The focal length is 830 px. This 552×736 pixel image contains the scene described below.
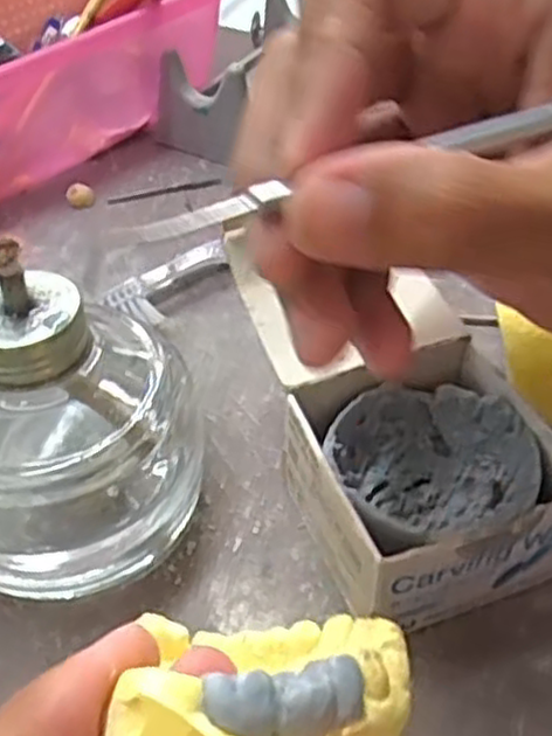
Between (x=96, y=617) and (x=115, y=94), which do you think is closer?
(x=96, y=617)

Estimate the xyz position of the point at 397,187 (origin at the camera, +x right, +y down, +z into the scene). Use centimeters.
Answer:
(2.0, -3.0, 13.8)

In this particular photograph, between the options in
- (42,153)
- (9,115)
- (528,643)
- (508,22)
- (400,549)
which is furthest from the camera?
(42,153)

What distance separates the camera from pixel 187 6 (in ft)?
1.168

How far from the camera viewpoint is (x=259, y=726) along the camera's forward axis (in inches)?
4.52

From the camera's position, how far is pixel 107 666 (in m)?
0.114

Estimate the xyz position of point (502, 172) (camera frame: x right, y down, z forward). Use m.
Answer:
(0.037, -0.033, 0.141)

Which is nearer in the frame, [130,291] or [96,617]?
[96,617]

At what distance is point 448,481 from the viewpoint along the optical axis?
0.711ft

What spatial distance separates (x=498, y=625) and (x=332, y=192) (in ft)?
0.390

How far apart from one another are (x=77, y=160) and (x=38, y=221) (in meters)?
0.045

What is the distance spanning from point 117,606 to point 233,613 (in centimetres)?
2.9

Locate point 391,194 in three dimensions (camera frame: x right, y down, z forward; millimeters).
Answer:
(19, -29, 139)

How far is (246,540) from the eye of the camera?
222 mm

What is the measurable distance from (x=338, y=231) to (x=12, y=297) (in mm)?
81

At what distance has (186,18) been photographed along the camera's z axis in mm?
360

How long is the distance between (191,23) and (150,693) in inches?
12.67

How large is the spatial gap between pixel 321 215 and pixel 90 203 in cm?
22.0

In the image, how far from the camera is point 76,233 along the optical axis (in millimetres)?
328

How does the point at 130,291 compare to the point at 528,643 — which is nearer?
the point at 528,643

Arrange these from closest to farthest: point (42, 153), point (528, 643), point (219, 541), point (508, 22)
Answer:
point (508, 22) < point (528, 643) < point (219, 541) < point (42, 153)

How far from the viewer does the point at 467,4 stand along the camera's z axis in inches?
6.09

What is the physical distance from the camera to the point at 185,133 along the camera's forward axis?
363mm
